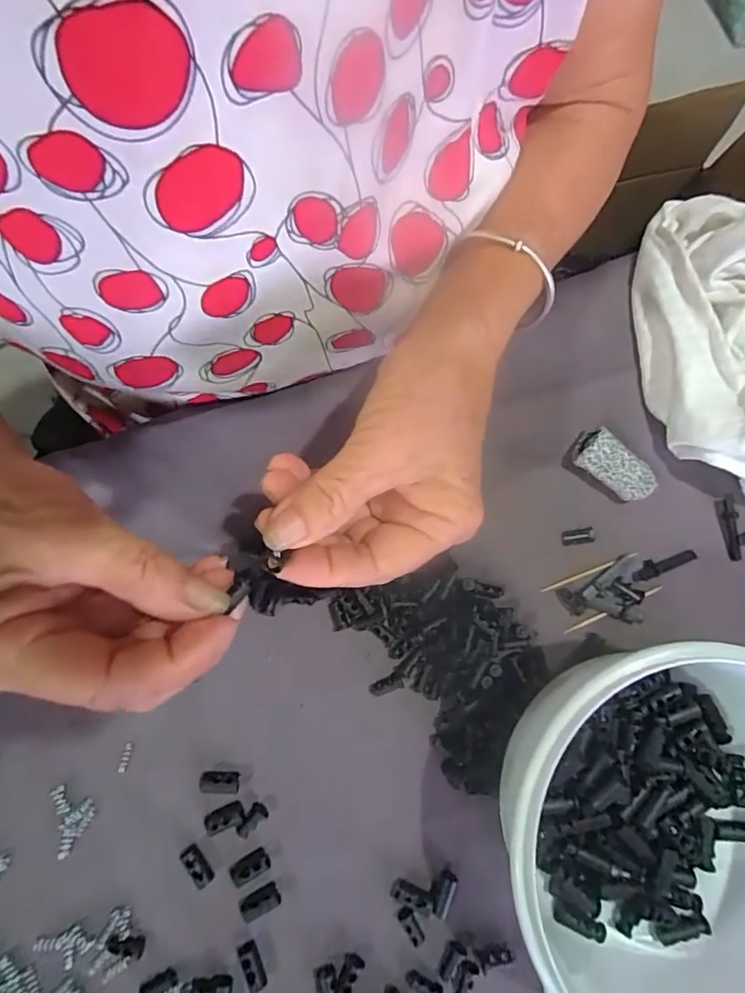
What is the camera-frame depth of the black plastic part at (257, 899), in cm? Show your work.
Opposite edges: (240, 914), (279, 891)
Actual size across the line of sight ≈ 2.2 cm
Apparent size = √((279 - 240)² + (914 - 891)²) = 45 px
Focal length ≈ 520 px
Distance from the camera = focal length × actual size / apparent size = 520 × 2.2 / 45 = 25.4 cm
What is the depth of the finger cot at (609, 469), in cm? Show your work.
Opposite edges: (577, 438), (652, 493)
Actual size across the line of sight ≈ 5.3 cm
Apparent size = √((652 - 577)² + (493 - 438)²) = 93 px
Distance from the camera = focal length × actual size / apparent size = 520 × 5.3 / 93 = 29.6 cm
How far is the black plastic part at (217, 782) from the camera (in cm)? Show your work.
Opposite edges: (199, 782), (239, 782)
Actual size across the line of sight ≈ 2.1 cm
Apparent size = 239 - 199 = 40 px
Distance from the camera = focal length × actual size / apparent size = 520 × 2.1 / 40 = 27.3 cm
